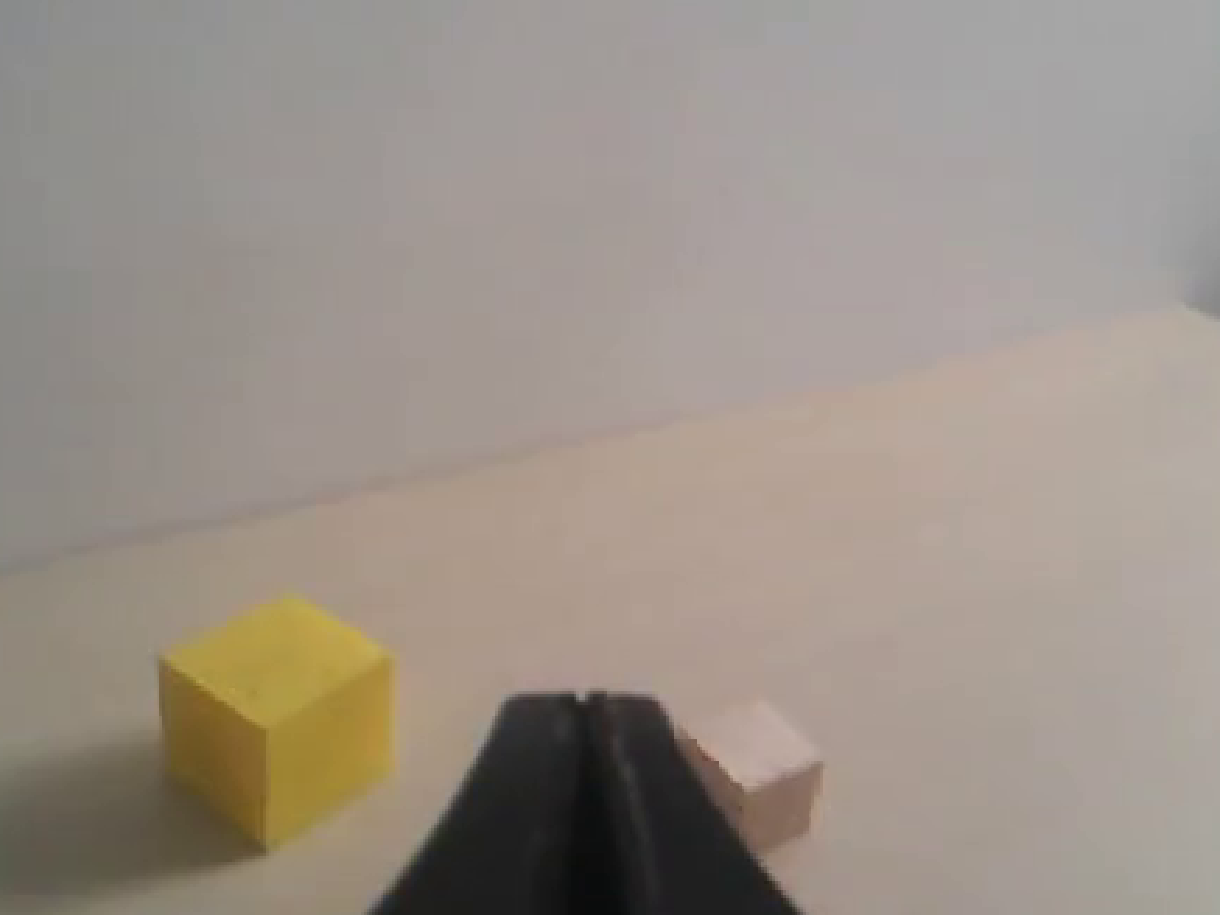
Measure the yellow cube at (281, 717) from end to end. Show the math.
Physical size ~ 9.5 cm
Endpoints: (171, 773), (389, 664)
Size in pixels = sqrt((389 - 171)**2 + (773 - 664)**2) = 244 px
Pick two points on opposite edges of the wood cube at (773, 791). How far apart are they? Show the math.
Physical size ~ 5.2 cm
Endpoints: (725, 712), (800, 834)
Size in pixels = sqrt((800 - 725)**2 + (834 - 712)**2) = 143 px
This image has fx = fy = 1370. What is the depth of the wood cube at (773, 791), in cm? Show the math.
Distance = focal length * physical size / size in pixels = 1370 * 5.2 / 143 = 49.8 cm
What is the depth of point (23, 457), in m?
0.621
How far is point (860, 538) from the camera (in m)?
0.719
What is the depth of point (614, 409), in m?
0.795
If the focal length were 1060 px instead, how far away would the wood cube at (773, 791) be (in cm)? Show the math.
Distance = focal length * physical size / size in pixels = 1060 * 5.2 / 143 = 38.5 cm
